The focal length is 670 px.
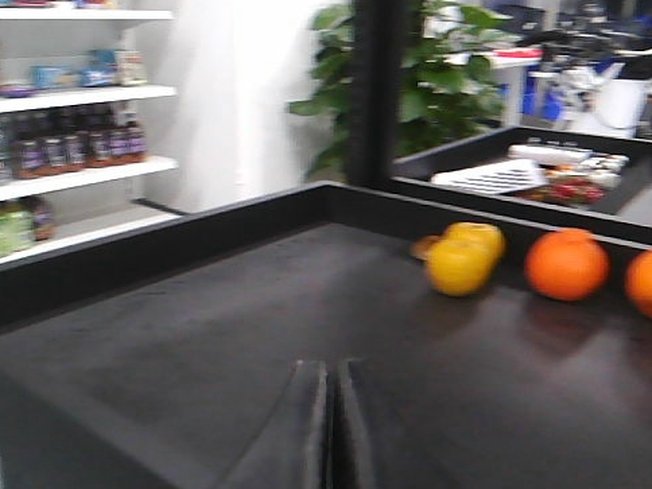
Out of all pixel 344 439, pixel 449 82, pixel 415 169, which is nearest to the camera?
pixel 344 439

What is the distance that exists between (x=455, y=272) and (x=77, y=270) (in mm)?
480

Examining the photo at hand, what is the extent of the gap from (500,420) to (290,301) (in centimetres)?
33.7

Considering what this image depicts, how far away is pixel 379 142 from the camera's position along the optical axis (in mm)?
1190

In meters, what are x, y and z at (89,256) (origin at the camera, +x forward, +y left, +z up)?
(0.844, 0.299, -0.015)

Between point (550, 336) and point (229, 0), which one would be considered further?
point (229, 0)

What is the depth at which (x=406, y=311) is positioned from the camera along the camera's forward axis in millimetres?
847

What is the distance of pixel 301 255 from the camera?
1.039 metres

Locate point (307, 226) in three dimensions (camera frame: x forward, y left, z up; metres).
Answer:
(1.164, 0.032, 0.030)

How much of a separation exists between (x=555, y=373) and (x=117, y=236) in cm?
56.4

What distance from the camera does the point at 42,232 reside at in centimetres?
257.3

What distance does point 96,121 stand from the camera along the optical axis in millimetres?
2712

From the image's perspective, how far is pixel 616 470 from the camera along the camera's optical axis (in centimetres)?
56.0

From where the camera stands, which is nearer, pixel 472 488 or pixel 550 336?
pixel 472 488

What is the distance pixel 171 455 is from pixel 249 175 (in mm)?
2441

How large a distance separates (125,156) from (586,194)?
1956 mm

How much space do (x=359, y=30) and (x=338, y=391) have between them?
107.9 cm

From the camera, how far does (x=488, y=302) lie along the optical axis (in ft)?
2.912

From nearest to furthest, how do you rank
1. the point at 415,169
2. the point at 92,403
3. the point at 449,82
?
the point at 92,403, the point at 415,169, the point at 449,82

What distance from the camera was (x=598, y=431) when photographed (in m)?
0.614

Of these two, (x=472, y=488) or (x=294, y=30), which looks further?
(x=294, y=30)

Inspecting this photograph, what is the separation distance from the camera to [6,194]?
233.2 centimetres

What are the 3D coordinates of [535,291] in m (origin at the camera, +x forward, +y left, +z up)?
(0.928, -0.291, -0.066)
